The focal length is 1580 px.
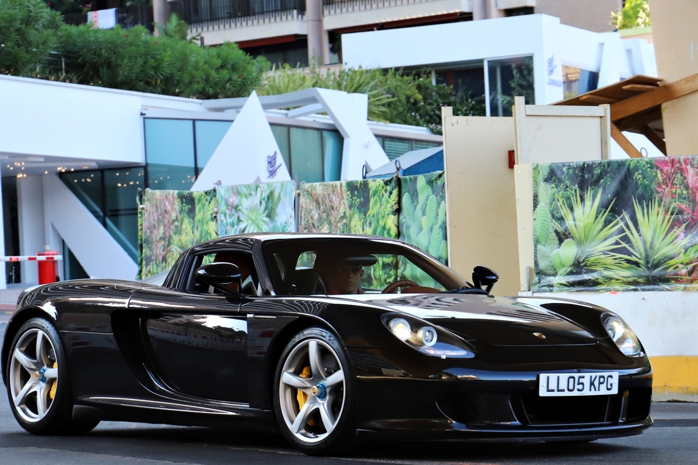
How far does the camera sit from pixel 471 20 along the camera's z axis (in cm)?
5565

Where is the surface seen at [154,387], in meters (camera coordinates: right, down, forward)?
(-1.07, 0.86, 8.76)

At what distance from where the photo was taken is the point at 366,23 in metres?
58.2

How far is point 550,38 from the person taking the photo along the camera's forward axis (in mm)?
48500

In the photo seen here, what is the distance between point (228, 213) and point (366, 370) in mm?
10492

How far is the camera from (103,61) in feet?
138

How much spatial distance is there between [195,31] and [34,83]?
2502cm

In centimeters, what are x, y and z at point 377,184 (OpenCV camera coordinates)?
(28, -46, 1533)

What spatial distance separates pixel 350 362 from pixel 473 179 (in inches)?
275

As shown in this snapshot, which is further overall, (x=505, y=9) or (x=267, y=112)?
(x=505, y=9)

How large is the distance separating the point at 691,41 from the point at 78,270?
79.6ft

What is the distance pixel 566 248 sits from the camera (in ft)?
40.2

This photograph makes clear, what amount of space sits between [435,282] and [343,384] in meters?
1.39

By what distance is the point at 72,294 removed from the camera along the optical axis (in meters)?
9.47

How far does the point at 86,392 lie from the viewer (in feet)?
30.0

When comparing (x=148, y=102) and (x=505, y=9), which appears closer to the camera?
(x=148, y=102)

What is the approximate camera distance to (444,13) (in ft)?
188

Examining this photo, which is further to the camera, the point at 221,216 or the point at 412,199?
the point at 221,216

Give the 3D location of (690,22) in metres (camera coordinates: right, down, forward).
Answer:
(4.18, -2.57, 19.25)

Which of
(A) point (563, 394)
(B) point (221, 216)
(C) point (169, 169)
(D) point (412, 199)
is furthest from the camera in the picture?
(C) point (169, 169)

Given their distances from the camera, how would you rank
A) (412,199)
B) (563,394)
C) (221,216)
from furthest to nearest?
1. (221,216)
2. (412,199)
3. (563,394)

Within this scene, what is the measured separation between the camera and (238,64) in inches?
1860

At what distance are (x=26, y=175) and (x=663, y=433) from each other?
32622 mm
